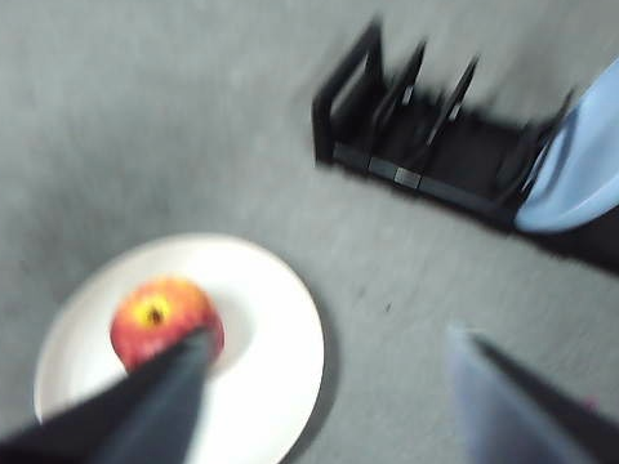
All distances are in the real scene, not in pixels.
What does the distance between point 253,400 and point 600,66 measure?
0.48 m

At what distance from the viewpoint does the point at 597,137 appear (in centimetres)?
46.3

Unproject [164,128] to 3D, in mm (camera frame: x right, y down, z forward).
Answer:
(-142, -102, 578)

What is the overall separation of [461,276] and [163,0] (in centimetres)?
47.9

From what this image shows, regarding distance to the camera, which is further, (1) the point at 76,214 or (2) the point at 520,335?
(1) the point at 76,214

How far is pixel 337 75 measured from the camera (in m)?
0.49

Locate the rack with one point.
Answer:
(435, 152)

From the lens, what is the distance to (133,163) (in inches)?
21.79

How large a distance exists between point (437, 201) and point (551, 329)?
5.52 inches

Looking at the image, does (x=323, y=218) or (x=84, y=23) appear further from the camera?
(x=84, y=23)

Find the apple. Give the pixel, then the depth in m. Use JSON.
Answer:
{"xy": [165, 321], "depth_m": 0.385}

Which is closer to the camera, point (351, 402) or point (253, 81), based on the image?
point (351, 402)

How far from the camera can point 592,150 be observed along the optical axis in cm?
44.6

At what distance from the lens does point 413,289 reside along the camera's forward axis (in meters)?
0.47

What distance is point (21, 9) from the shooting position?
69.2cm

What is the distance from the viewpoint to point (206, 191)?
1.745 feet

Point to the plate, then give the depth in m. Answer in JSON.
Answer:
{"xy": [274, 371], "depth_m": 0.431}

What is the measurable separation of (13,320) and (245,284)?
180 mm

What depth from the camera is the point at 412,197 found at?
1.686 ft

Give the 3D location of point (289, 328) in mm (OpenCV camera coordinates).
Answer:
(-15, 74, 451)
